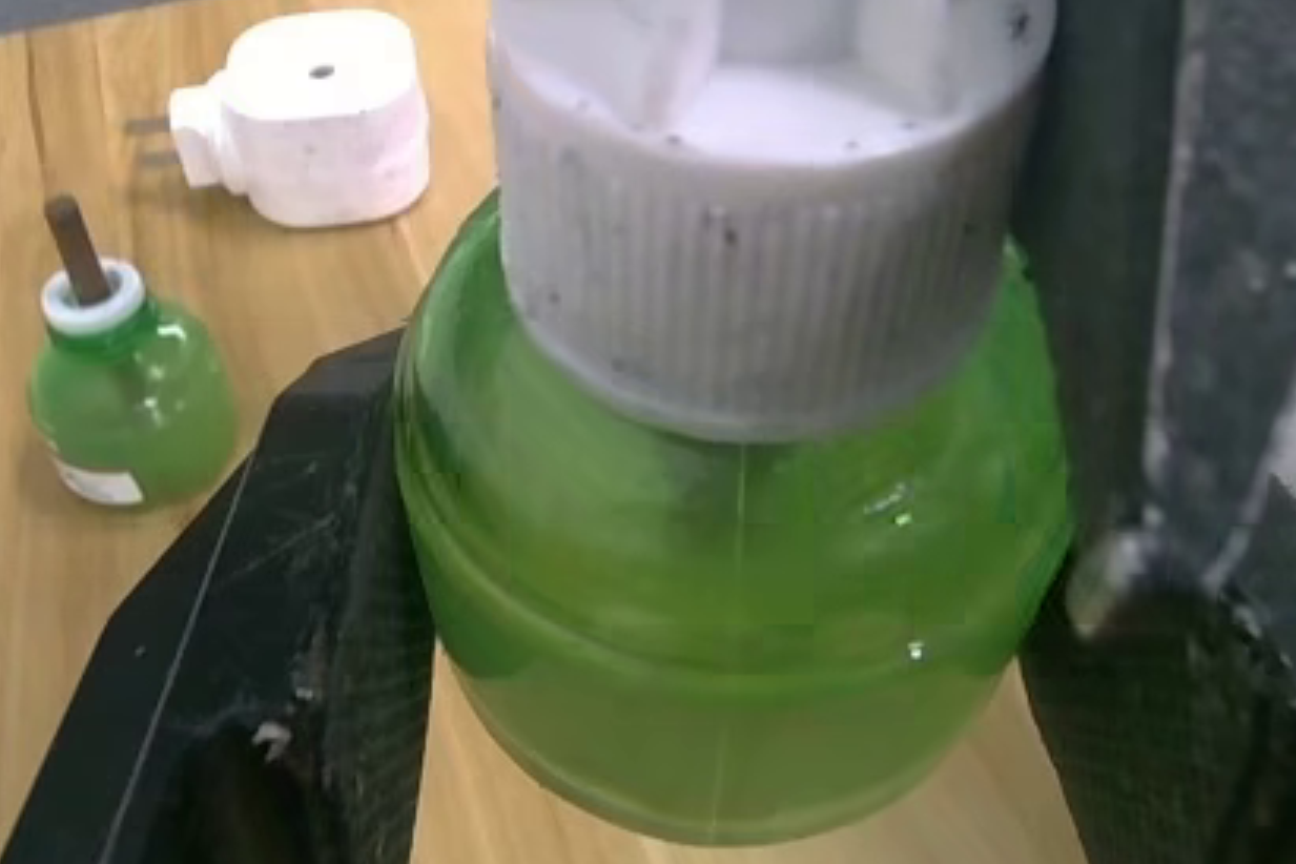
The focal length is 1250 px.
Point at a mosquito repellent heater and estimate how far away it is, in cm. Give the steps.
Location: (310, 121)
Edges: (178, 149), (423, 100)
Apparent span = sqrt((423 - 178)**2 + (149 - 100)**2) = 250 px
True span ~ 7.4 cm
Distance from the camera = focal length * true span / apparent span = 1250 * 7.4 / 250 = 37.0 cm
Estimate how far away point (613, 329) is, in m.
0.056
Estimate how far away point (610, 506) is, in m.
0.062
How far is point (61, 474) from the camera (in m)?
0.294
